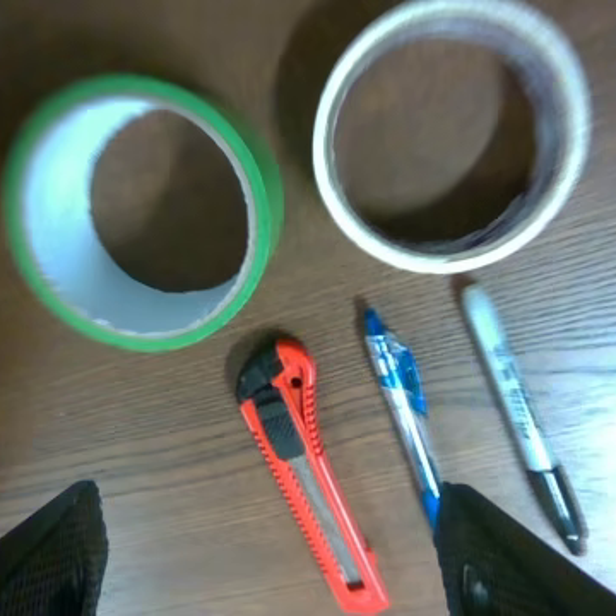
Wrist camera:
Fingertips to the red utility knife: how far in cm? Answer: That's about 14.2 cm.
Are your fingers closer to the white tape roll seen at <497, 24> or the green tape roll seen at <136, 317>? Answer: Should be the green tape roll.
